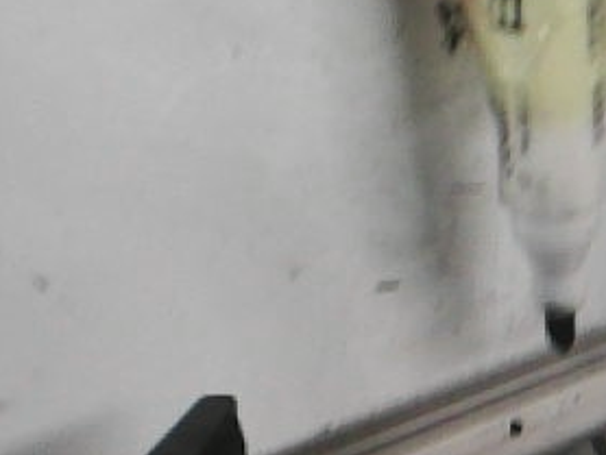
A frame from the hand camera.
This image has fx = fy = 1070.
Query: Depth check: which is nearer the camera, the surface at x=334, y=334 or the surface at x=201, y=425?
Result: surface at x=201, y=425
Query: What depth does the camera see the surface at x=20, y=66 at in millimeters? Roughly is fine. Just the number.
Result: 117
Query: I want to know how far the surface at x=240, y=81 is from the surface at x=334, y=334. I need it in millimeters. Roughly is fine. Just the number.
Result: 39
Query: Tell me which of the surface at x=240, y=81 and the surface at x=314, y=414 sits nearer to the lens.
Result: surface at x=240, y=81
